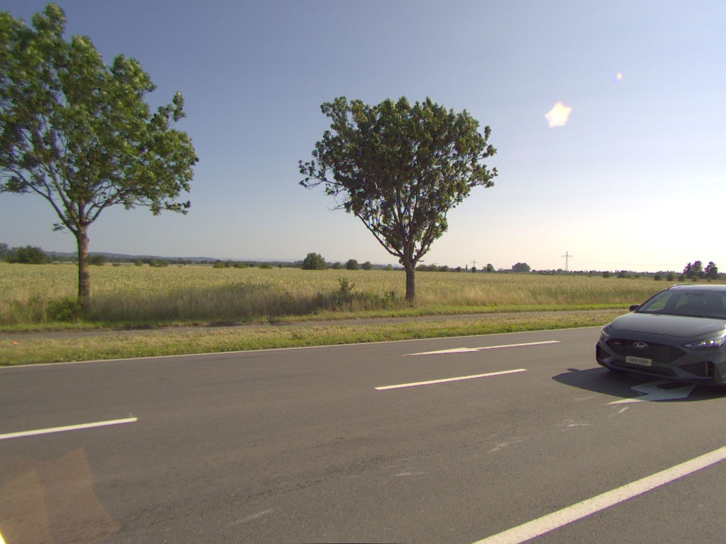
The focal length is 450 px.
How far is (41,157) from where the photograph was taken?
45.8 ft

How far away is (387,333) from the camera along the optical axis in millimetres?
11798

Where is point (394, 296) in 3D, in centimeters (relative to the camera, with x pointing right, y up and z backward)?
(158, -117, -2262)

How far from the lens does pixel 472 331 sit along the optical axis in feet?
40.9

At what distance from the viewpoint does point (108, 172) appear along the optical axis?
1543 centimetres

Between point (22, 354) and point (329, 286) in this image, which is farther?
point (329, 286)

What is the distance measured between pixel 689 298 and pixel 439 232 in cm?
1512

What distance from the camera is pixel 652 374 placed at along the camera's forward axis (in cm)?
700

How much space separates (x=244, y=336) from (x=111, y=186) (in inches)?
369

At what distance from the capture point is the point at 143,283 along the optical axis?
816 inches

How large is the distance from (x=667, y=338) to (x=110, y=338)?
10.7m

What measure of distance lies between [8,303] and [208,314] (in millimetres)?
6180

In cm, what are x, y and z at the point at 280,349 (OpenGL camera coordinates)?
(-168, -152, -902)

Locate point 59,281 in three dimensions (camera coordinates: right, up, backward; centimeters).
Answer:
(-1397, -43, -2030)

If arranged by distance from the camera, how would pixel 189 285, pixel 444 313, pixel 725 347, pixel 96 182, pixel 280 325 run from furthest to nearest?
pixel 189 285
pixel 444 313
pixel 96 182
pixel 280 325
pixel 725 347

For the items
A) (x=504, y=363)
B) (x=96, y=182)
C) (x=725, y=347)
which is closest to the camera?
(x=725, y=347)

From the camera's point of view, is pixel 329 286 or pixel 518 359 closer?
pixel 518 359

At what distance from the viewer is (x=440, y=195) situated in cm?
2025

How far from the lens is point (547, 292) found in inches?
1212

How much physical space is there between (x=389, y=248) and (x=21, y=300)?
1517 cm

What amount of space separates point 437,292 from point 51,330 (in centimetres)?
1956

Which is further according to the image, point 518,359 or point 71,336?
point 71,336

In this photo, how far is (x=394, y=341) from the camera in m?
10.4
